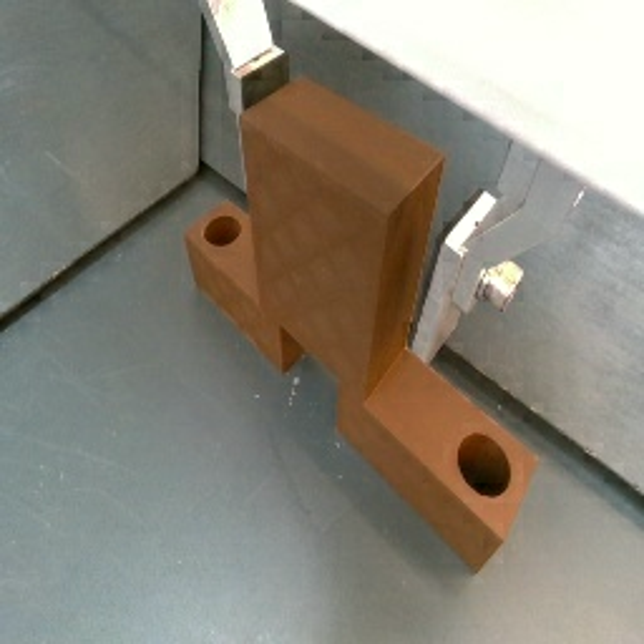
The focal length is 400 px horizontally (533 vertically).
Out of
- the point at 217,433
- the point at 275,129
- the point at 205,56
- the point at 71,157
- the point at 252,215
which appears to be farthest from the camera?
the point at 205,56

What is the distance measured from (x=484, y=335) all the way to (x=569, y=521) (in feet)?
0.227

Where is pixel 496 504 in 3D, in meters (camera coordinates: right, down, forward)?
(0.064, 0.047, 0.137)

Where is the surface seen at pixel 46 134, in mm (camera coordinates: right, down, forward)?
(-153, -81, 222)

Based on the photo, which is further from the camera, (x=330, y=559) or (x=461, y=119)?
(x=461, y=119)

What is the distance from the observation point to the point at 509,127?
6.8cm

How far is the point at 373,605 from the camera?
0.149m

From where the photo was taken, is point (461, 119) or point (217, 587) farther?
point (461, 119)

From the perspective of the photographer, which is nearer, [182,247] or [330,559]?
[330,559]

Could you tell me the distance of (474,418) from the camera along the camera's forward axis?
15.3cm

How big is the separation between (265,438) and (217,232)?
0.301 ft

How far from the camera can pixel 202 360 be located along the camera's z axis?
20.5 centimetres

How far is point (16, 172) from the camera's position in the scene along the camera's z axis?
21.4 centimetres

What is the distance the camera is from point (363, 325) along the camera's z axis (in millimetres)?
133

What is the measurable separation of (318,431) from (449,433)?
6.1 centimetres

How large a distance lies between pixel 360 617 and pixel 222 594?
0.173 feet

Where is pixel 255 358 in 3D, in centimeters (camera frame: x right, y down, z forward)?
(-3.1, 1.3, 20.6)

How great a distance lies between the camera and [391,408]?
15.6 centimetres

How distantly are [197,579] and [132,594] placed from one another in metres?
0.025

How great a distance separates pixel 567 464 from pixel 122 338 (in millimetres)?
225

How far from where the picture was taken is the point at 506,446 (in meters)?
0.148

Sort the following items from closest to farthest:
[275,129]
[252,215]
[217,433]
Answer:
[275,129] < [252,215] < [217,433]

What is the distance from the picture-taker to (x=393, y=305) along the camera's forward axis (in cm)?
13.6
